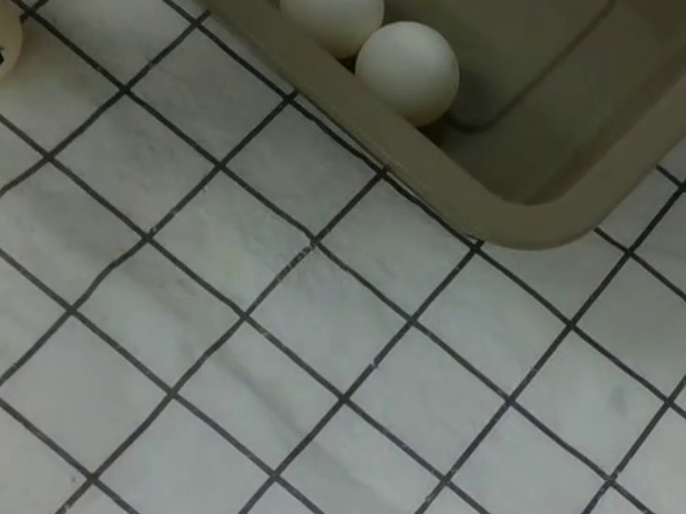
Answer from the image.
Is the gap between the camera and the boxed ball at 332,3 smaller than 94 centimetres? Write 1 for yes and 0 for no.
1

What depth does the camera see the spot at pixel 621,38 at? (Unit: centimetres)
51.7 centimetres

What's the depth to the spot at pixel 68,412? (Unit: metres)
0.448 metres

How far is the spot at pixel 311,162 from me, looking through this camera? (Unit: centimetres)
48.9 centimetres

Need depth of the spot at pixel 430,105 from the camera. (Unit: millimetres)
473 millimetres

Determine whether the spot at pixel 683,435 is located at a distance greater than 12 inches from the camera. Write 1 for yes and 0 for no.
1

